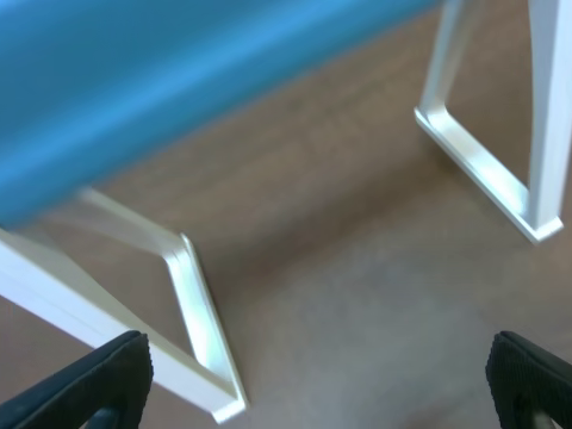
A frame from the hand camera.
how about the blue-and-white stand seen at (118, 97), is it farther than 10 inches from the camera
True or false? false
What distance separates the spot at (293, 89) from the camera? 18.6 inches
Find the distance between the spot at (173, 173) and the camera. 18.2 inches
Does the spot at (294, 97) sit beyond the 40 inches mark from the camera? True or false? false
